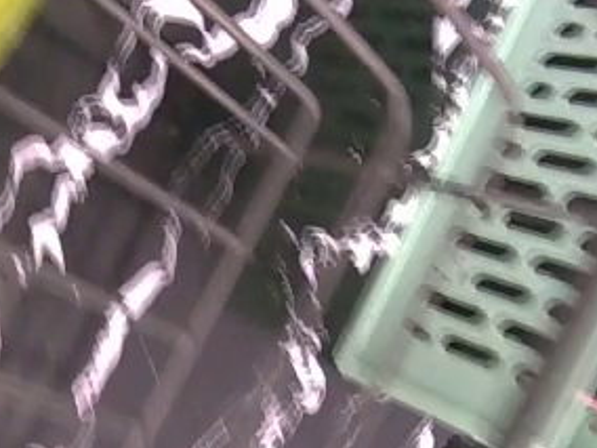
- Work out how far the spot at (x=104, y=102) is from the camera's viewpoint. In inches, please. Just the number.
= 8.6
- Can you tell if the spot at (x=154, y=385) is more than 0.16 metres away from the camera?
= Yes.
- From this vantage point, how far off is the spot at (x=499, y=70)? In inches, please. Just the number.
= 13.0
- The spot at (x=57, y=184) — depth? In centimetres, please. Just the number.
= 21.5
